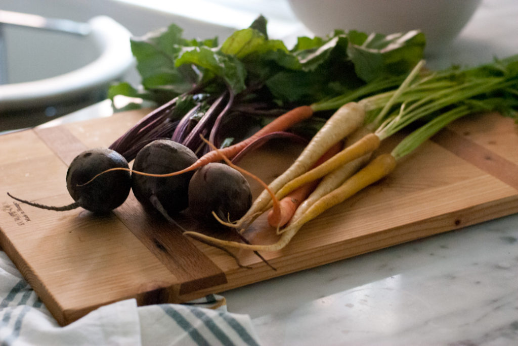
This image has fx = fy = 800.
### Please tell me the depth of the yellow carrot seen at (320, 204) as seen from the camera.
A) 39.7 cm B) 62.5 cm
B

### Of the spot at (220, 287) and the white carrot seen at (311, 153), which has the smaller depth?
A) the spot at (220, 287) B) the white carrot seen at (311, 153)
A

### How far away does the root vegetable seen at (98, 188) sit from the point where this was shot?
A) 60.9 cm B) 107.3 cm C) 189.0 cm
A

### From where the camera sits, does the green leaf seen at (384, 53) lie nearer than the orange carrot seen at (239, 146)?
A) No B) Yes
A

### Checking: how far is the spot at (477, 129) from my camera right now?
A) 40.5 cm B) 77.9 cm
B

